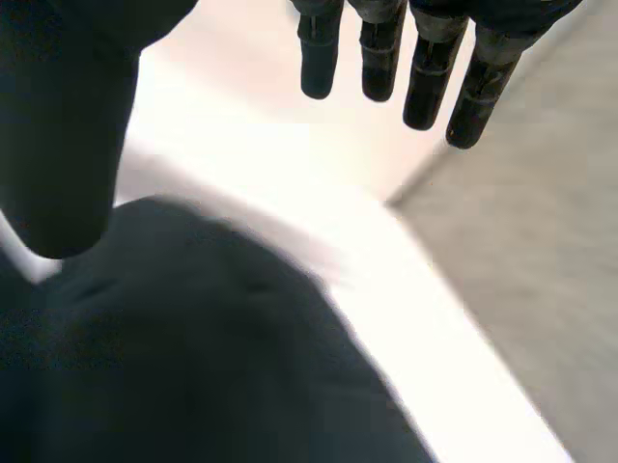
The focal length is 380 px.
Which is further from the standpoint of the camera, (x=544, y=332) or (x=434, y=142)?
(x=434, y=142)

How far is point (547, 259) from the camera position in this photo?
0.613m

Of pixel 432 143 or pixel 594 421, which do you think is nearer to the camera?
pixel 594 421

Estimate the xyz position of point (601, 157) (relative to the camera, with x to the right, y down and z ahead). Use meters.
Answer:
(0.472, -0.113, 0.602)

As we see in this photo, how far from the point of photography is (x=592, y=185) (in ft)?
1.963

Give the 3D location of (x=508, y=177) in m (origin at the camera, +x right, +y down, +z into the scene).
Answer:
(0.382, -0.097, 0.713)

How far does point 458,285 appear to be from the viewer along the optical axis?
2.362 ft

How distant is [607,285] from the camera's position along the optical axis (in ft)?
1.776

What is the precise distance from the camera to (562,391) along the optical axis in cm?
54.1

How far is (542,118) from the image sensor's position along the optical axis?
69.8 centimetres

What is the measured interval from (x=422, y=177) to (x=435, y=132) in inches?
4.36

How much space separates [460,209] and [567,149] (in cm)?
20.9

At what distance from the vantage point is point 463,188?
78.2 centimetres

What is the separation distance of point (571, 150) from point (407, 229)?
1.070 ft

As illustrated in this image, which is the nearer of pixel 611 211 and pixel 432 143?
pixel 611 211

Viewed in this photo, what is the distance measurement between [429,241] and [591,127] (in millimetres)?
340

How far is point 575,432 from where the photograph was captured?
515 mm
